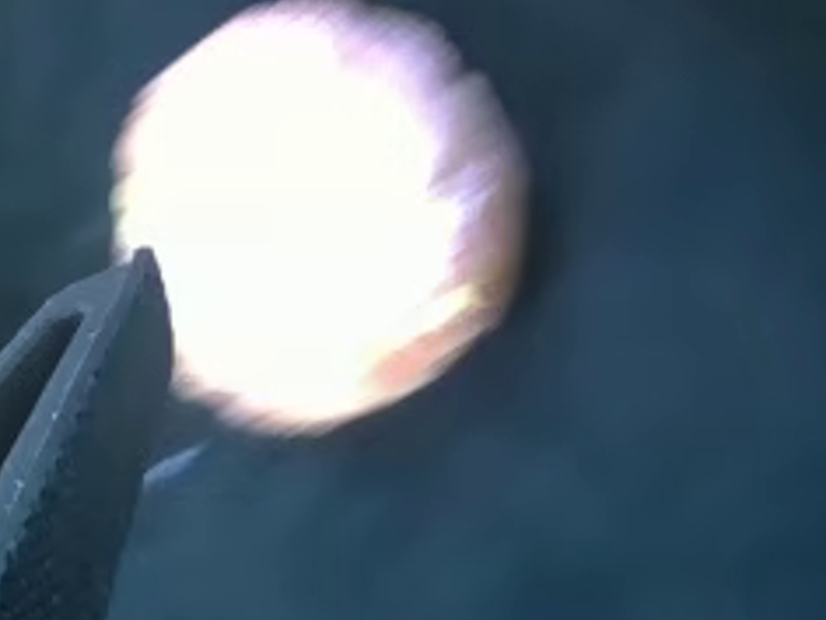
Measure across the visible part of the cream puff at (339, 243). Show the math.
True span ~ 7.7 cm
Edges: (236, 15), (408, 394)
Apparent span = sqrt((408 - 236)**2 + (394 - 15)**2) = 416 px
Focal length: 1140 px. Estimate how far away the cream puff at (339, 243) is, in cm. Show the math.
Distance from the camera = focal length * true span / apparent span = 1140 * 7.7 / 416 = 21.1 cm
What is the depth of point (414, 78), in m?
0.202
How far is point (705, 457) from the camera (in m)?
0.237
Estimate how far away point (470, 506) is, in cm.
24.3
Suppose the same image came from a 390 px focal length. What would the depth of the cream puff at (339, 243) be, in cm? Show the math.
Distance from the camera = focal length * true span / apparent span = 390 * 7.7 / 416 = 7.2 cm
